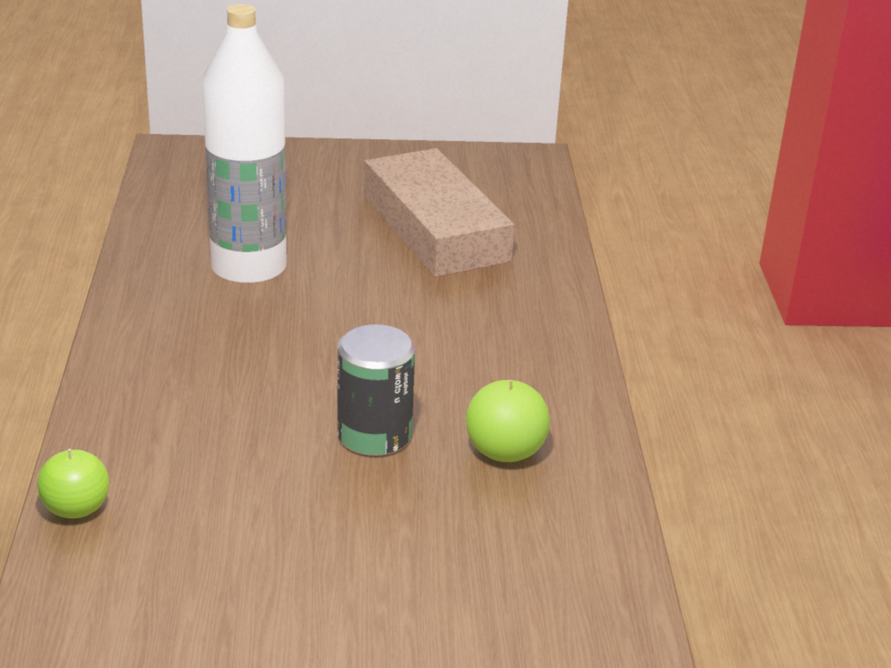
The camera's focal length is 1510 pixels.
Where along the depth axis is the can at 375,390, counting from the camera?
A: 1.42 metres
B: 2.69 metres
Answer:
A
Using depth, how far is the box at 438,211 from the bottle at 245,154?
A: 0.46 metres
B: 0.15 metres
C: 0.08 metres
D: 0.26 metres
Answer:
D
I'd like the distance from the camera to the surface at 370,516.
A: 1.39 metres
B: 2.53 metres
C: 4.60 metres
D: 8.36 metres
Answer:
A
